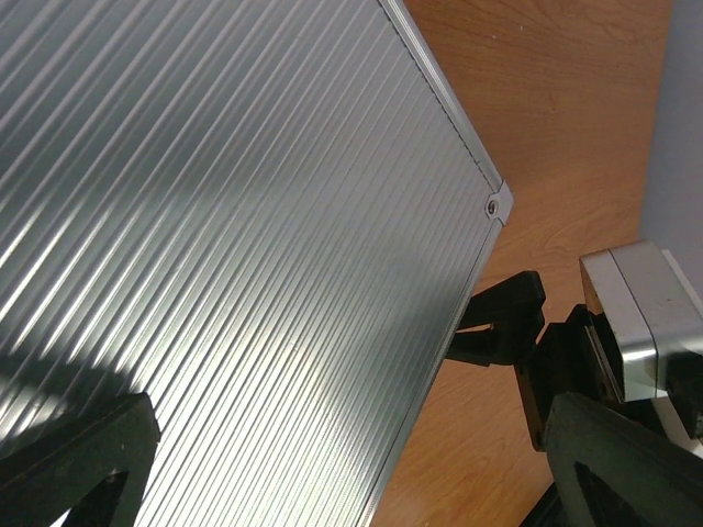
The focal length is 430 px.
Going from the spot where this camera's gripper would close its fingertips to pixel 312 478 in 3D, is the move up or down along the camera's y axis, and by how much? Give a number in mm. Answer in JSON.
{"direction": "down", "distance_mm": 36}

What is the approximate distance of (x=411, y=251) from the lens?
16.2 centimetres

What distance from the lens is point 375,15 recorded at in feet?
0.445

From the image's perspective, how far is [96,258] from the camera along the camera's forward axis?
0.093 metres

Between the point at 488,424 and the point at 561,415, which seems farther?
the point at 488,424

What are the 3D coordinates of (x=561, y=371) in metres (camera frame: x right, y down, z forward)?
(0.108, 0.053, 0.214)

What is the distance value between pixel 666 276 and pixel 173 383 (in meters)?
0.150

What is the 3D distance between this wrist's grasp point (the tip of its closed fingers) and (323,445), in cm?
5.6

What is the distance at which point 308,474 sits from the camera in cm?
14.1

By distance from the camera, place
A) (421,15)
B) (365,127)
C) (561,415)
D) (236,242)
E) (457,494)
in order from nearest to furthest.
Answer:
(561,415) → (236,242) → (365,127) → (421,15) → (457,494)

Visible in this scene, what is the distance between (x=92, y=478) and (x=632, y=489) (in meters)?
0.090

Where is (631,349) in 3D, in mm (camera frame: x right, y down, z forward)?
(85, 25, 127)

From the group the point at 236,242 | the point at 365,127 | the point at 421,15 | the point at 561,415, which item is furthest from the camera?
the point at 421,15

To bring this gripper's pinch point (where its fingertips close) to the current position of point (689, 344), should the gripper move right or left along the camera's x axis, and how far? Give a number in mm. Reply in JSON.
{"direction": "right", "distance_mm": 98}

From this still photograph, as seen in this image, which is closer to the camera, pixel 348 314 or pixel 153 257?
pixel 153 257

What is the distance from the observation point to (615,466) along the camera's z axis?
71 millimetres

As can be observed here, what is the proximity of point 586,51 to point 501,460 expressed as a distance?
0.369 m

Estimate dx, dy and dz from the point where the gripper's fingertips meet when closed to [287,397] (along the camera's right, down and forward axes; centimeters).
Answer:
(-1.9, 0.6, 3.6)

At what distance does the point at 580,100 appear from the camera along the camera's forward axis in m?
0.373

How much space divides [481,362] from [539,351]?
3.2cm

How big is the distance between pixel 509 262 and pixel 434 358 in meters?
0.179

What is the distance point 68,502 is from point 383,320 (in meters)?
0.108

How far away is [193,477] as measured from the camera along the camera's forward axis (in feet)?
0.372

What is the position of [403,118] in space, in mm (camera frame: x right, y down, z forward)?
(20, -52, 150)

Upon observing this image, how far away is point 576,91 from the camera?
36.5cm

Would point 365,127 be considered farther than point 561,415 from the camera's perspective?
Yes

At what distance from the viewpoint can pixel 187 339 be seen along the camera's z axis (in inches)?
4.25
